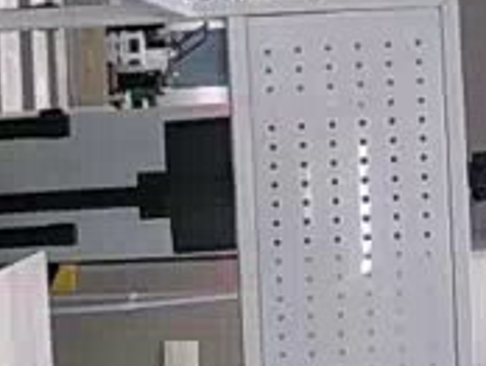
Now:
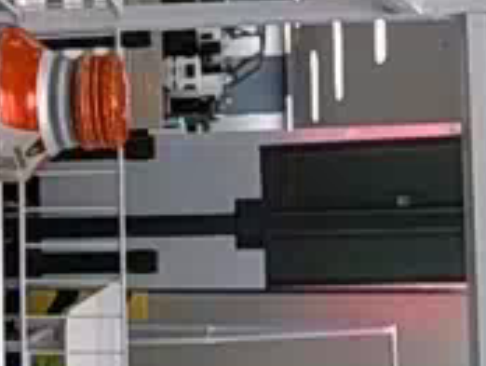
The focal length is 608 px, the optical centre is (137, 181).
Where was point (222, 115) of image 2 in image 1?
[169, 89]
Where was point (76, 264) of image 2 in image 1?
[1, 239]
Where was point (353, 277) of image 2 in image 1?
hidden
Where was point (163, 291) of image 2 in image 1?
[90, 263]
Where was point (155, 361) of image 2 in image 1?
[84, 329]
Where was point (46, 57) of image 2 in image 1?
out of view
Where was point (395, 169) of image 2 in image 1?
hidden
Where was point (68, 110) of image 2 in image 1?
out of view
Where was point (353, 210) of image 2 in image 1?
hidden
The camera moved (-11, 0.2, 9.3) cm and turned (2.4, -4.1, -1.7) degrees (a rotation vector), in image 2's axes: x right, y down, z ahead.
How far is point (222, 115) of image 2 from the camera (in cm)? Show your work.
Match in image 1: (169, 89)
Lens distortion: small
Corrected for the turn = (169, 89) rotated by (-2.4, 4.1, 1.7) degrees = (215, 116)
Shift in x = 215 - 222 = -7 px, too small to triangulate
Depth by eye ≈ 807.8 cm
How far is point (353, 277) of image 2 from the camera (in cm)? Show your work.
Match in image 1: hidden, so can't triangulate
Depth by eye ≈ 134.4 cm
